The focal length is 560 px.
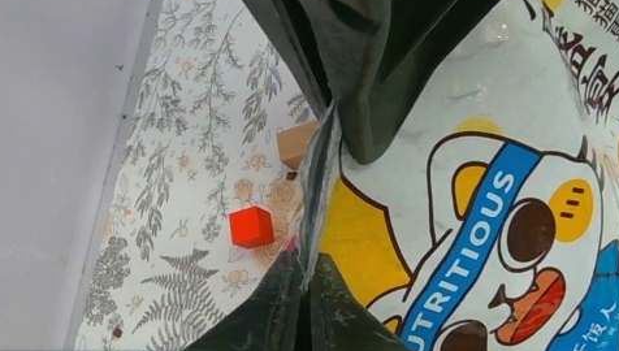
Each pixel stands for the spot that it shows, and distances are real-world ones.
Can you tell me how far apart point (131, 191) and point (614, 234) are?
41.5 cm

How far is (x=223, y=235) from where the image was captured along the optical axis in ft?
1.526

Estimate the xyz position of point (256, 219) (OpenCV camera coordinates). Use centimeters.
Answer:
(-4.0, 3.4, 42.8)

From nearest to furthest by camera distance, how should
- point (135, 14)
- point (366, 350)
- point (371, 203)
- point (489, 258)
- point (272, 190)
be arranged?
point (366, 350) → point (371, 203) → point (489, 258) → point (272, 190) → point (135, 14)

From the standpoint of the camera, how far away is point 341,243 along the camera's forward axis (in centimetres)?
16.2

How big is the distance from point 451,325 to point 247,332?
4.70 inches

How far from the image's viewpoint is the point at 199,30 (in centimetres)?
53.9

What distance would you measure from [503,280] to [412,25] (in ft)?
0.387

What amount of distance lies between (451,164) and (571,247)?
0.066m

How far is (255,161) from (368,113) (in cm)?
35.6

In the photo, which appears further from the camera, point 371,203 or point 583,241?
point 583,241

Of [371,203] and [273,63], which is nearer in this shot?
[371,203]

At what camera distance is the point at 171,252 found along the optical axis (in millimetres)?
481

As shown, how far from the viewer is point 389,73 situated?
0.377 feet

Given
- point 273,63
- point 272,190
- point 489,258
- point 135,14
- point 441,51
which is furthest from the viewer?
point 135,14

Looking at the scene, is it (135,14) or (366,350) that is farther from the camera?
(135,14)

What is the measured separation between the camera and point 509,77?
0.177m

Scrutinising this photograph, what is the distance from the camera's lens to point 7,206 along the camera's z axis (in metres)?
0.460

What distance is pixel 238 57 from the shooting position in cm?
51.0

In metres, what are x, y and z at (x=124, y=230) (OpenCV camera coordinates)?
(-0.169, 0.051, 0.509)

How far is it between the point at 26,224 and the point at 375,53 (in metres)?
0.466

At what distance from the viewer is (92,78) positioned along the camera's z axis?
53.9cm

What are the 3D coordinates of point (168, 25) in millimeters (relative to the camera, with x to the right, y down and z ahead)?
(-139, -148, 557)
